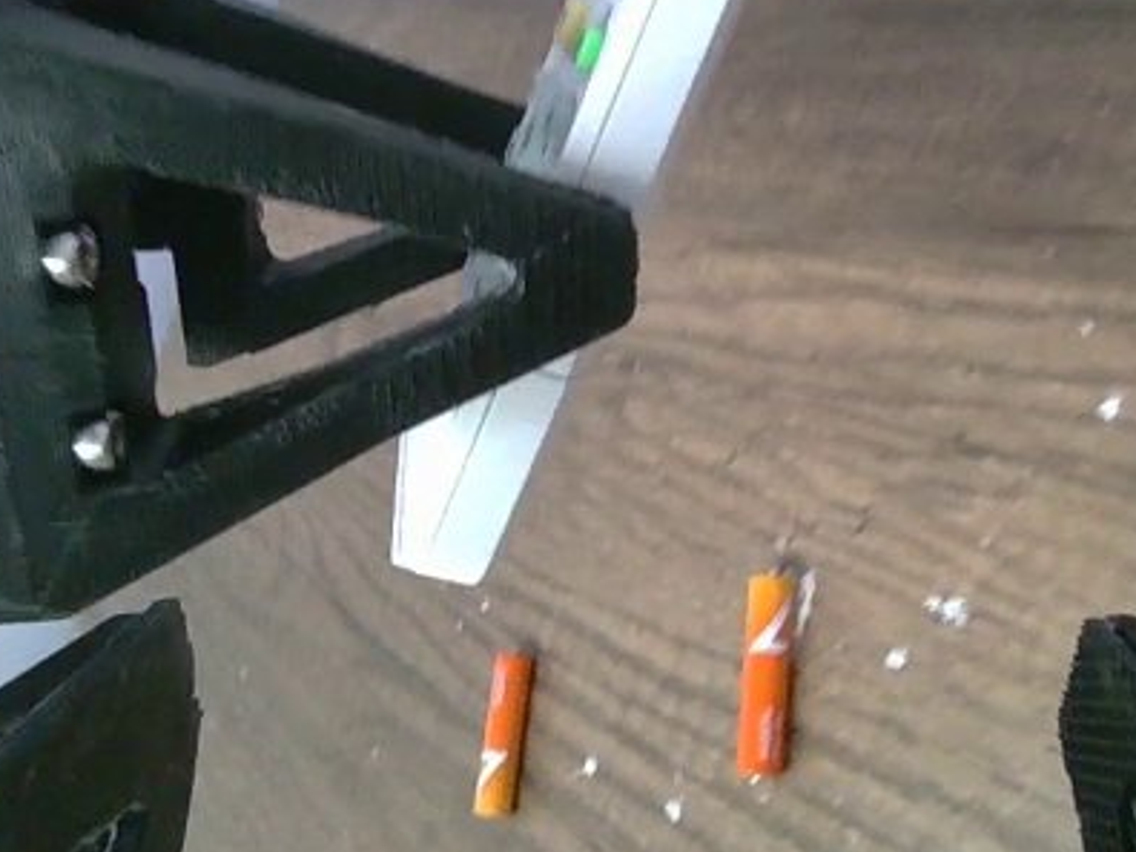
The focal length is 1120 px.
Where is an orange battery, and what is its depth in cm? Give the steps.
Location: (494, 796)
Endpoints: (493, 815), (516, 653)
Apparent size = sqrt((516 - 493)**2 + (815 - 653)**2) = 164 px
True size ~ 4.3 cm
Distance = focal length * true size / apparent size = 1120 * 4.3 / 164 = 29.4 cm
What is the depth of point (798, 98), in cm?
30.2
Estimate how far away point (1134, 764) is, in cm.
8.1
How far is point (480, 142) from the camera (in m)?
0.191
